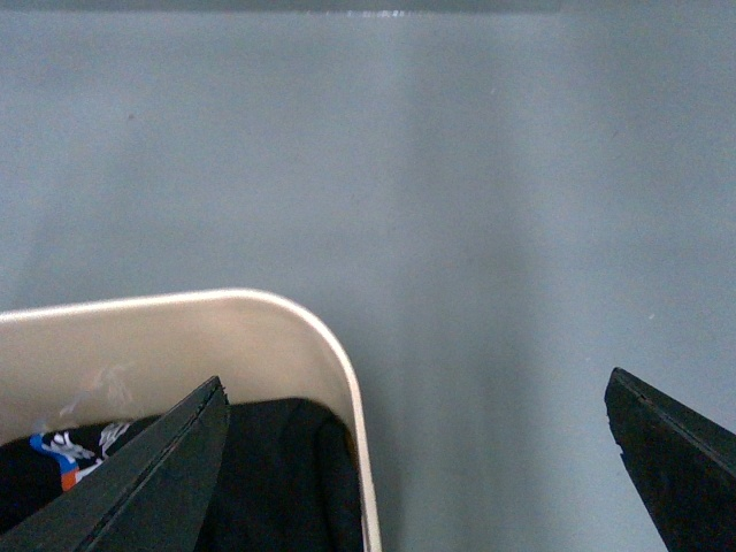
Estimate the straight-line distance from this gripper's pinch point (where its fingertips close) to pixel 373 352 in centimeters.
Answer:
30.5

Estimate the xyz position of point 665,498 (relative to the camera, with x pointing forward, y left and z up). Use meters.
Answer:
(0.084, -0.055, -0.040)

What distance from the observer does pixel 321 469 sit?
293 mm

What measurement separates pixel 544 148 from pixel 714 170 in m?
0.177

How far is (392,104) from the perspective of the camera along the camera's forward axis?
1.716ft

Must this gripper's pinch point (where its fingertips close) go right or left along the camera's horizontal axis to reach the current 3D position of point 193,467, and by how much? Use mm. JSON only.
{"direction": "left", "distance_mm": 41}

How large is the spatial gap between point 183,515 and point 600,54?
648 millimetres

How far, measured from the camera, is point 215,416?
0.309ft

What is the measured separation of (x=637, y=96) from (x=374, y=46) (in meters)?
0.315

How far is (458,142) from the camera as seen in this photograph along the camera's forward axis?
498mm

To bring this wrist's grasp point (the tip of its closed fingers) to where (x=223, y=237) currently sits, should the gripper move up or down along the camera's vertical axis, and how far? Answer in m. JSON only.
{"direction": "up", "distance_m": 0.066}

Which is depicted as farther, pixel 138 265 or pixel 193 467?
pixel 138 265

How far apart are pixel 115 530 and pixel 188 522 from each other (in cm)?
2.2

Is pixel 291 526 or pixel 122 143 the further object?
pixel 122 143

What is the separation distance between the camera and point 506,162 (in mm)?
485

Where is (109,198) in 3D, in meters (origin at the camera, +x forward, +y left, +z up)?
(0.479, 0.272, 0.088)

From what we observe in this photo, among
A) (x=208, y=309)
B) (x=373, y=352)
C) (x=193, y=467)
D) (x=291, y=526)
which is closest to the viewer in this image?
(x=193, y=467)

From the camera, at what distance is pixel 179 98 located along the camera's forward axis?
536 millimetres

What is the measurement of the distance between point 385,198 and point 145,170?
26.2 centimetres

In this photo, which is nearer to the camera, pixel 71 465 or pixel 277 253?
pixel 71 465

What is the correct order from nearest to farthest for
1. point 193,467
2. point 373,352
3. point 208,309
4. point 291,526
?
point 193,467, point 208,309, point 291,526, point 373,352

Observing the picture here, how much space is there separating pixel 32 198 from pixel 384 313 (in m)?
0.394

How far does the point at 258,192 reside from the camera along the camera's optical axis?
47.6 centimetres

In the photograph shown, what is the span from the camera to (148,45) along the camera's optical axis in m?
0.574

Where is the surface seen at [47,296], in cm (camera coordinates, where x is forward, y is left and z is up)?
(43.2, 30.6, -1.4)

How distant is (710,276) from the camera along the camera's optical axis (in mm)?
427

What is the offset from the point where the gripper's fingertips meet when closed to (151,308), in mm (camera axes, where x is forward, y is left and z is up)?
(103, 105, 10)
